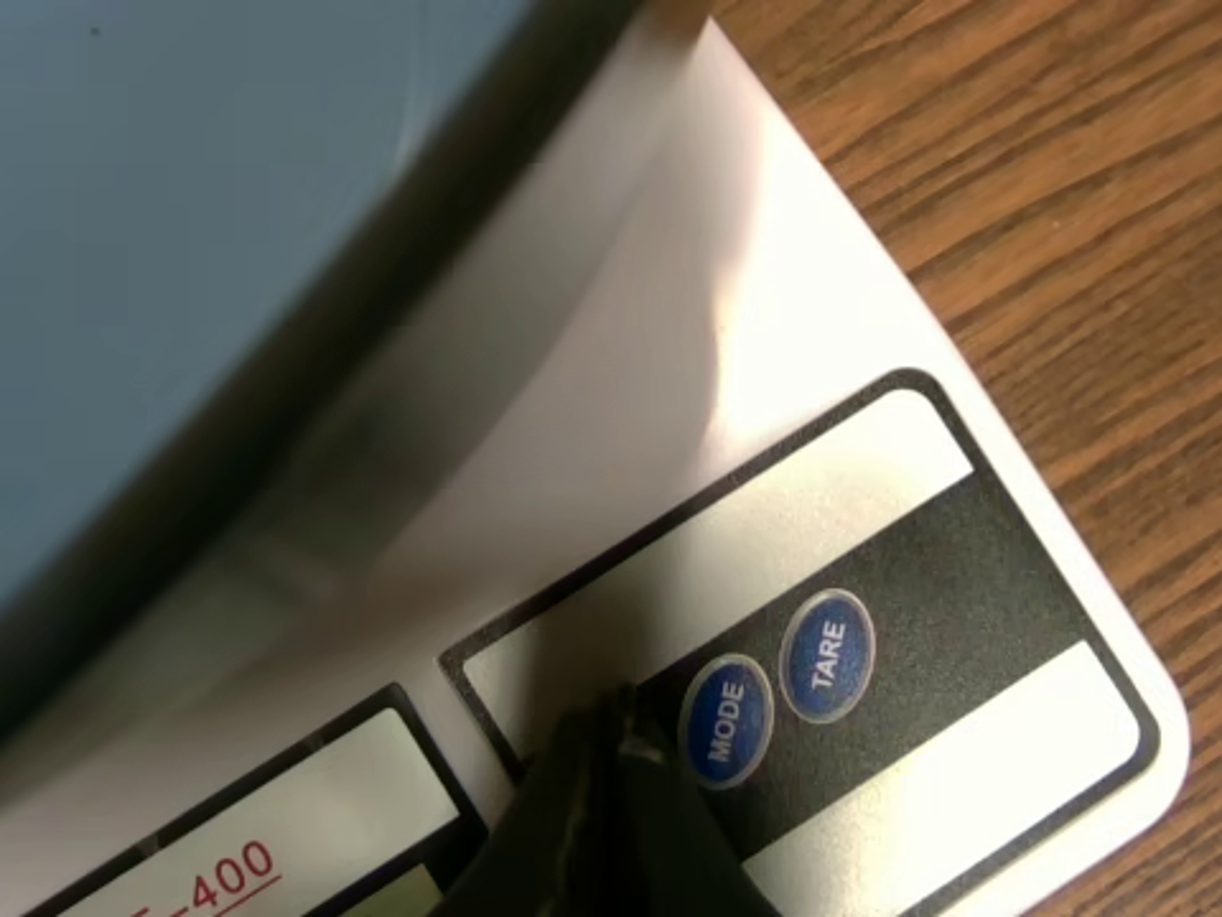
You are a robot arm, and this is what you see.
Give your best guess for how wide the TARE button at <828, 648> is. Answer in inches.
0.4
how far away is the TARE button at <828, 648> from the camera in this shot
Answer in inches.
3.9
